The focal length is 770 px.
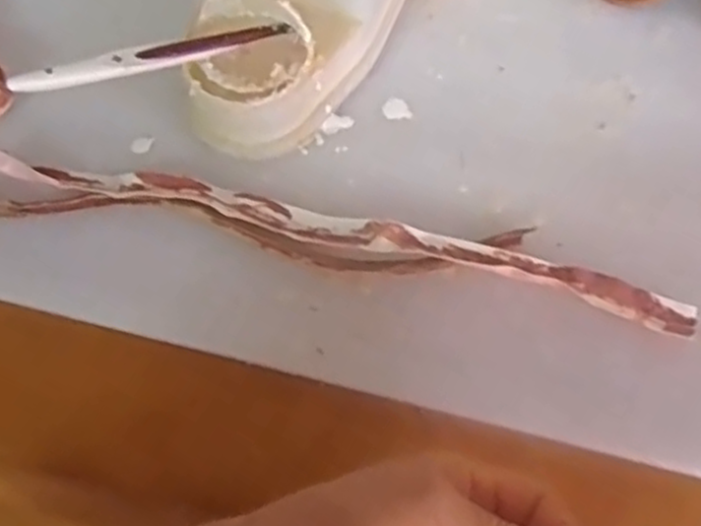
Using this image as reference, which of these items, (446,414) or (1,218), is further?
(1,218)

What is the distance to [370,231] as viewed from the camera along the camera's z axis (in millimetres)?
393

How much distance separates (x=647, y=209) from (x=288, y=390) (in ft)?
0.675

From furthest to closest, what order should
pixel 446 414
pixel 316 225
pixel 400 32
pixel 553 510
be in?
pixel 400 32, pixel 316 225, pixel 446 414, pixel 553 510

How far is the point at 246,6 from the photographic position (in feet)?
1.365

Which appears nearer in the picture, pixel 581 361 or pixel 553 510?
pixel 553 510

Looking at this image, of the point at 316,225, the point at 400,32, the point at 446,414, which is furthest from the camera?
the point at 400,32

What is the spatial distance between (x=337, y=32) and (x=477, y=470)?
0.774 ft

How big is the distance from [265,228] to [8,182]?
0.469 ft

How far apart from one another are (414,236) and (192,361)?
12.8 centimetres

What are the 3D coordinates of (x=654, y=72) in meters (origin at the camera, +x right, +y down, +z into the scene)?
(0.169, -0.106, 0.440)

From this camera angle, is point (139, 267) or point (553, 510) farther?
point (139, 267)

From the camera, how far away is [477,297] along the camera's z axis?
15.10 inches

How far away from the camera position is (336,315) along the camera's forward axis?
1.260 feet

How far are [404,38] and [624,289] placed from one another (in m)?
0.192

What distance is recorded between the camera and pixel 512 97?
1.442 ft

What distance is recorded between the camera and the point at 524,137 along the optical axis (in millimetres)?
428

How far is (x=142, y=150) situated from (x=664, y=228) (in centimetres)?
28.2

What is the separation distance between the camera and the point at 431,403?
0.370 meters

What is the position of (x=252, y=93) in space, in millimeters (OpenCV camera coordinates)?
(-50, -87, 393)

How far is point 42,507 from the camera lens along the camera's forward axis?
40.0 cm

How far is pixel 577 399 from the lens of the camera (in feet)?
1.204

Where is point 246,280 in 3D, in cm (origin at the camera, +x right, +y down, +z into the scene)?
(-5.3, 0.9, 39.0)
